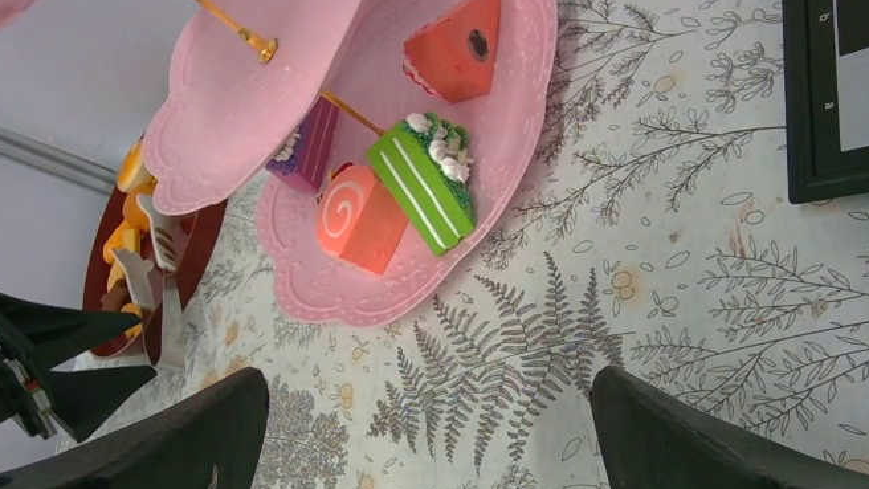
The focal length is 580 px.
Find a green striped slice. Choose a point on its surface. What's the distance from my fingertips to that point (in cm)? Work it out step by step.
Where the fingertips would meet: at (428, 380), depth ~ 14.9 cm
Green striped slice: at (404, 167), depth ~ 30.6 cm
Ahead = object depth - fingertip depth = 30.6 - 14.9 = 15.7 cm
Right of the fingertips ~ -1.4 cm
Down from the fingertips ~ -9.4 cm
Straight-line distance = sqrt(ahead**2 + right**2 + down**2) = sqrt(15.7**2 + (-1.4)**2 + (-9.4)**2) = 18.4 cm
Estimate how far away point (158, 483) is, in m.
0.09
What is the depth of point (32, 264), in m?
0.76
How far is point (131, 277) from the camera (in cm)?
57.9
